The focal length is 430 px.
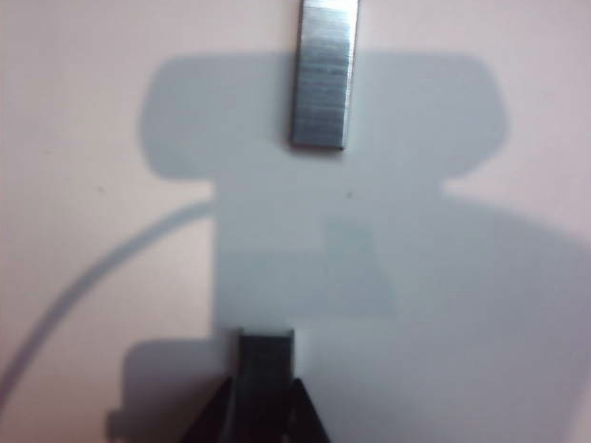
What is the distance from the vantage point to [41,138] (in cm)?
9.9

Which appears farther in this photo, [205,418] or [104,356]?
[104,356]

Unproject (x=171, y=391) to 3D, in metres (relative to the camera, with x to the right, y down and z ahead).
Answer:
(-0.030, 0.040, 0.104)

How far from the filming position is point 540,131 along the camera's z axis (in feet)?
0.320

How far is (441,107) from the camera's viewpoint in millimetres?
97

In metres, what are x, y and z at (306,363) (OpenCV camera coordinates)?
(0.003, 0.034, 0.103)

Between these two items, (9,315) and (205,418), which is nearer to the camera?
(205,418)

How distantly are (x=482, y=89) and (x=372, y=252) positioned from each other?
0.145ft

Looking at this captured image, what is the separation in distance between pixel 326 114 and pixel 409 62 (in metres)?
0.023

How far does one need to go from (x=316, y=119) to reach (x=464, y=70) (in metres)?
0.036

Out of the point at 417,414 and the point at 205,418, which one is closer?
the point at 205,418

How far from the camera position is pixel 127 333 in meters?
0.103

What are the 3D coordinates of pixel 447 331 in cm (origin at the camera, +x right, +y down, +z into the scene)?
(3.6, 2.6, 10.2)

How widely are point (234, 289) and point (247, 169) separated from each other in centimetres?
2.8

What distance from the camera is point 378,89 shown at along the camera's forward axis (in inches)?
3.83

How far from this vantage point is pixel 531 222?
99mm

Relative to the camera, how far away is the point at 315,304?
10.2cm

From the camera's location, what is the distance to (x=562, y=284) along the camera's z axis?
0.101 meters

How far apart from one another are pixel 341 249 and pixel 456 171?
0.105 ft

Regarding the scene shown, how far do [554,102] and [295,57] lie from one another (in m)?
0.059

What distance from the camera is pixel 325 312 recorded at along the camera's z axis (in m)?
0.102
